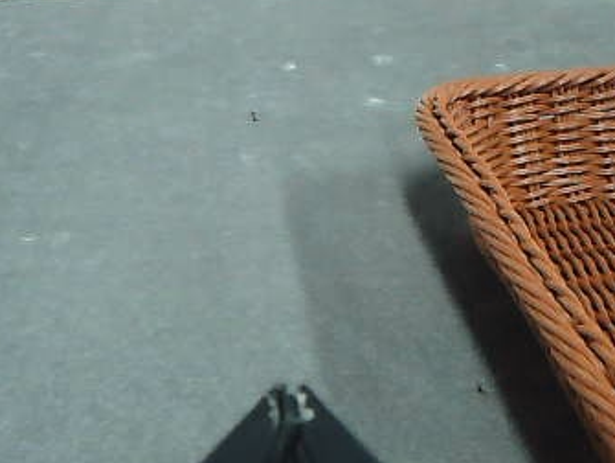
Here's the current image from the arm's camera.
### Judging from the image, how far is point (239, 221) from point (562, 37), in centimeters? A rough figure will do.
33 cm

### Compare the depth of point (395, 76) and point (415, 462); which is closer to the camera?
Point (415, 462)

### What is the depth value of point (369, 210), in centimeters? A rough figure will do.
41 cm

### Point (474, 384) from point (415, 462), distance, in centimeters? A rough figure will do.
4 cm

